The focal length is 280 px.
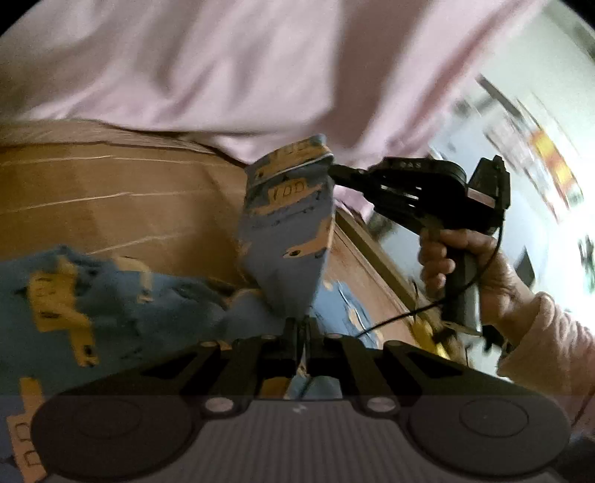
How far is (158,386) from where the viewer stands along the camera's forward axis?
0.204 ft

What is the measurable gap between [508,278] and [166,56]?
49.4cm

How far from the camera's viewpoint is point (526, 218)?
62.73 inches

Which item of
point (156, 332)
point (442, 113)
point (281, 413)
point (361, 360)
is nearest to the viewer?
point (281, 413)

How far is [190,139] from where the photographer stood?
409 mm

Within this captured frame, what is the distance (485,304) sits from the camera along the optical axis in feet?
0.81

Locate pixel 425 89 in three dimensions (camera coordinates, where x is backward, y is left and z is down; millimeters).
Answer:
(-513, -298, -401)

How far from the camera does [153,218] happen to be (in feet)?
0.88

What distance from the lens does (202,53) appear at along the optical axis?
0.28 metres

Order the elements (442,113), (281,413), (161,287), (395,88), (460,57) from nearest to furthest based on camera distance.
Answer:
(281,413), (161,287), (395,88), (460,57), (442,113)

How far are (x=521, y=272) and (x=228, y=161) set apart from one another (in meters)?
1.95

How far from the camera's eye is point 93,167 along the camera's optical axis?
23.5cm

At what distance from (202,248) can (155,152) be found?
176 mm

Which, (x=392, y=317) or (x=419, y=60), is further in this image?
(x=392, y=317)

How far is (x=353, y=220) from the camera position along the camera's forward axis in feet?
2.34

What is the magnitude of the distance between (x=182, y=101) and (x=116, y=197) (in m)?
0.19

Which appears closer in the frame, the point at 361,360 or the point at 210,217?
the point at 361,360

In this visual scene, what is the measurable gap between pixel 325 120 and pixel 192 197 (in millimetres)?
289

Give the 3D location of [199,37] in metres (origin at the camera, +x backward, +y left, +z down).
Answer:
(-0.257, 0.133, -0.290)

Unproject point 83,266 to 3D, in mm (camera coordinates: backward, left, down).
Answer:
(-167, 170, 7)

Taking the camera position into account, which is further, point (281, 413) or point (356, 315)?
point (356, 315)

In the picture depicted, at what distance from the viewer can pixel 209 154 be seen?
449 mm

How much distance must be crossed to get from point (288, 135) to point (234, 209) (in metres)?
0.20
